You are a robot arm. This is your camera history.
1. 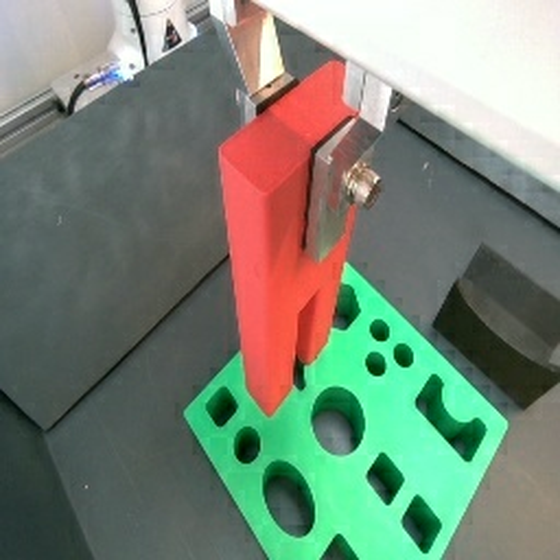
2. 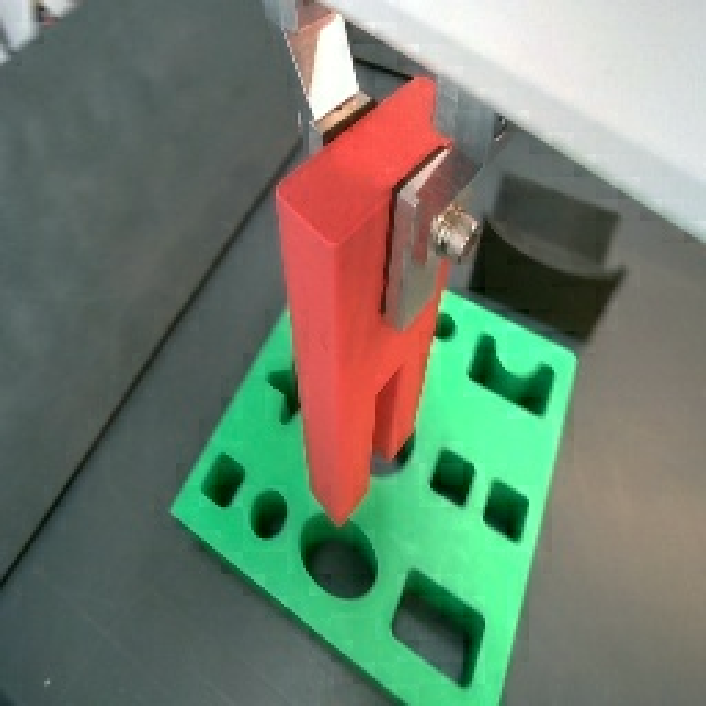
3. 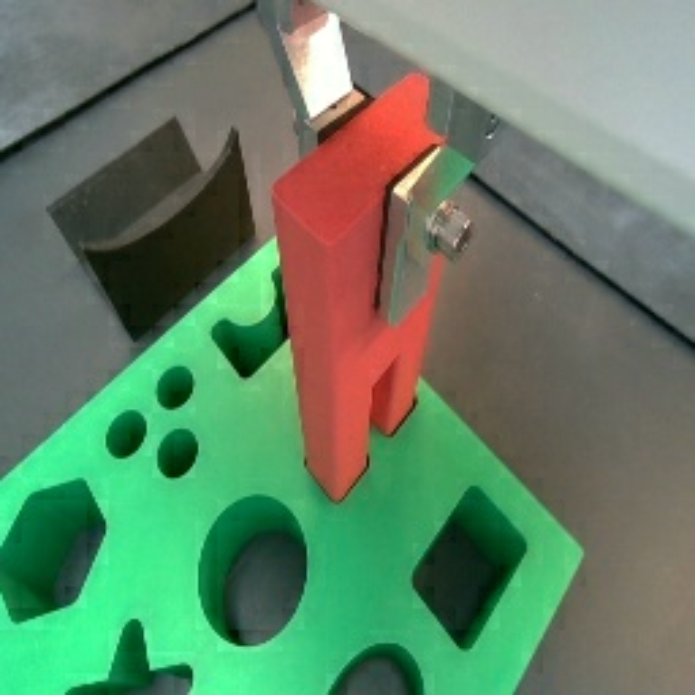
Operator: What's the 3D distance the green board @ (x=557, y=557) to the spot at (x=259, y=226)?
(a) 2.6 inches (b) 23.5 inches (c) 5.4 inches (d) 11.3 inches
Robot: d
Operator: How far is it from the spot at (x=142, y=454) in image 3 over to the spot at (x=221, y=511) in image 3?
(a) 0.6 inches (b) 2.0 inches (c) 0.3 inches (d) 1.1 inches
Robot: b
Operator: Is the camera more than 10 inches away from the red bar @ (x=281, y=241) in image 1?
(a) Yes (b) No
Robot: b
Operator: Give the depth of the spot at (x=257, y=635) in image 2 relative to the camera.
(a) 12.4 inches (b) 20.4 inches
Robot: a
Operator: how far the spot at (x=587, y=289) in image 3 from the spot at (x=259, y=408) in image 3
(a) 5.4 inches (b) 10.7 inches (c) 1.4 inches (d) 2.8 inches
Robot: b
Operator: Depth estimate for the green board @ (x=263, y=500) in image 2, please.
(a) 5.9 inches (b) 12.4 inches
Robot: b
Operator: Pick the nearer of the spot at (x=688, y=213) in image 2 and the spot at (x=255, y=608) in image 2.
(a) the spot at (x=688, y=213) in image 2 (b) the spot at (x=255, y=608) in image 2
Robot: a
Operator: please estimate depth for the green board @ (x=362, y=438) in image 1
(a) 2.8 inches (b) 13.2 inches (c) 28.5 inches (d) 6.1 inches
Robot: b
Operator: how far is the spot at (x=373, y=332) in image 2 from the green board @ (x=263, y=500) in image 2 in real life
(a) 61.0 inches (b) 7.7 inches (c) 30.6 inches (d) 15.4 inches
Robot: b
